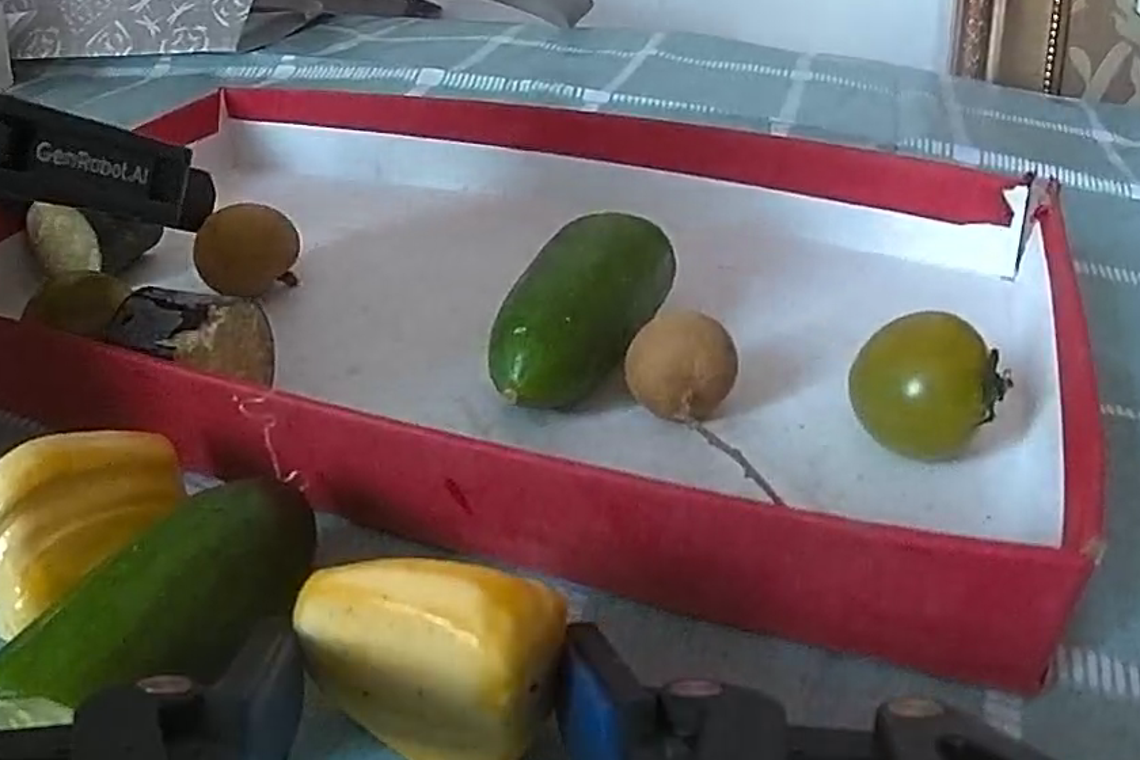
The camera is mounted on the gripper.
The breadth of the small brown fruit at pixel (679, 365) is about 3 cm.
Width-wise, the cucumber at pixel (566, 323) comes in at 3 cm.
The green tomato at pixel (928, 377) is at a depth of 21 cm.
